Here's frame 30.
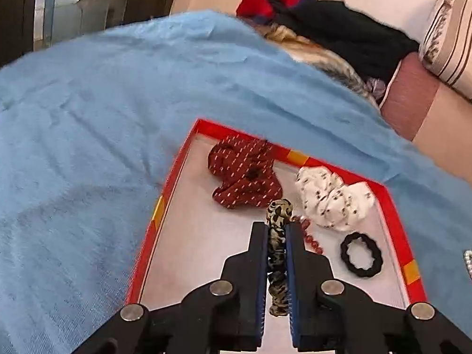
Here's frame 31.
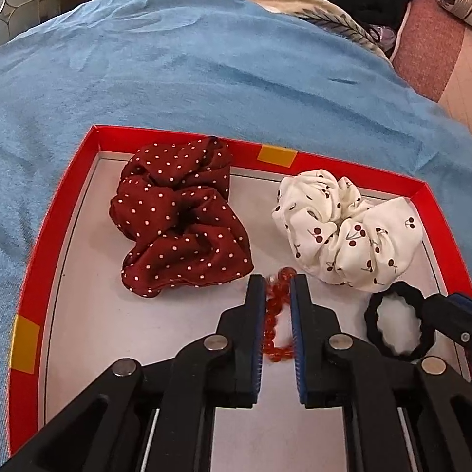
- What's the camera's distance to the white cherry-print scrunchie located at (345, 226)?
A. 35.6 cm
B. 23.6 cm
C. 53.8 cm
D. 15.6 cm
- D
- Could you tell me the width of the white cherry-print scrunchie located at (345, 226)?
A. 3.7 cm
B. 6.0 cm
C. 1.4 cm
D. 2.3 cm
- B
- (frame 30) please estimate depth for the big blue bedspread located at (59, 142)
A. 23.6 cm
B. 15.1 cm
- A
